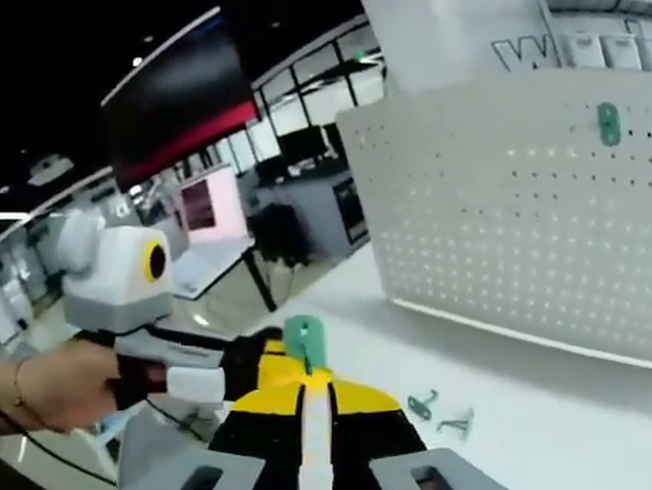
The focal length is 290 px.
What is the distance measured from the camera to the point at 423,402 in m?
0.329

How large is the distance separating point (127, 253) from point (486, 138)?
361 mm

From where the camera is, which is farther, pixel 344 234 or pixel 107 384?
pixel 344 234

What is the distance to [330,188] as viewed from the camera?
7.975ft

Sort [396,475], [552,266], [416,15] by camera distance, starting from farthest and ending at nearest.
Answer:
[416,15]
[552,266]
[396,475]

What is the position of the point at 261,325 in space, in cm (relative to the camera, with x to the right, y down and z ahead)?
(-14.6, 18.4, 61.9)

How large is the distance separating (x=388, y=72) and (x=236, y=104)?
244.9cm

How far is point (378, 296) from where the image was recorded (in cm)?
59.6

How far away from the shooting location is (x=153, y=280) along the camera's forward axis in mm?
160

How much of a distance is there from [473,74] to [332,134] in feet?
7.328

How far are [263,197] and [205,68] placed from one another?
7.955 ft

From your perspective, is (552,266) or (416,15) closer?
(552,266)

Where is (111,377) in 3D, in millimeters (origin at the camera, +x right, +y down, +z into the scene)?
(-134, 83, 127)

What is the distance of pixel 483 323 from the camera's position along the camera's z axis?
0.408m

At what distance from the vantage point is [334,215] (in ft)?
8.323

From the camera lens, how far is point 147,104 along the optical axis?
24.73 inches

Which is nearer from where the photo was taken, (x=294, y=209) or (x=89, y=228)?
(x=89, y=228)

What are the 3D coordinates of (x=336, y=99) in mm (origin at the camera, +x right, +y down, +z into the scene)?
(178, -2206, 3934)

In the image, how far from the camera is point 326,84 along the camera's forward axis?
3.890 metres

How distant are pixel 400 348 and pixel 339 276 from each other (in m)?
0.316

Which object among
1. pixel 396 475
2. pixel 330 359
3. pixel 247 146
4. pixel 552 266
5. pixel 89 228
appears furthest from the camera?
pixel 247 146

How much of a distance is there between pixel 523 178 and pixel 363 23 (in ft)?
12.975

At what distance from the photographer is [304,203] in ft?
8.674
